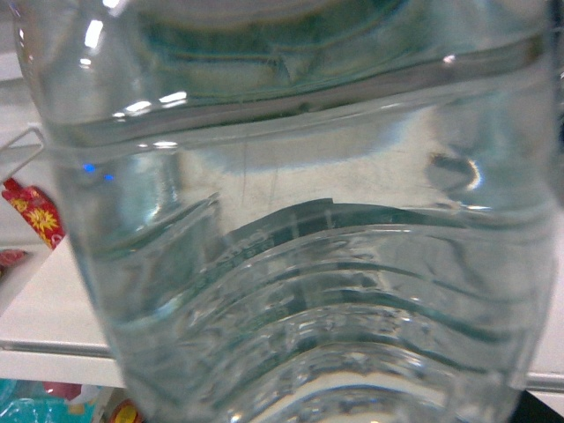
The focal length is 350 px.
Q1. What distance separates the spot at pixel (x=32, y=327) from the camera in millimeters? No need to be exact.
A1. 319 mm

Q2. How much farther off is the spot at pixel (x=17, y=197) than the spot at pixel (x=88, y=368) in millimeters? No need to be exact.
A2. 394 mm

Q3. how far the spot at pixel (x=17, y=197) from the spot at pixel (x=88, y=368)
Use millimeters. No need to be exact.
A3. 559 mm

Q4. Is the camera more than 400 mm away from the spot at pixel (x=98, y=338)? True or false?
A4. false

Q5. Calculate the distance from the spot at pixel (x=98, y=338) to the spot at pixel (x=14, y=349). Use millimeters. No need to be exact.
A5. 81 mm

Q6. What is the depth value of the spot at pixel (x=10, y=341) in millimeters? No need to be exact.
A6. 311 mm

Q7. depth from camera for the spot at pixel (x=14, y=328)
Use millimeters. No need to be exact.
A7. 322 mm

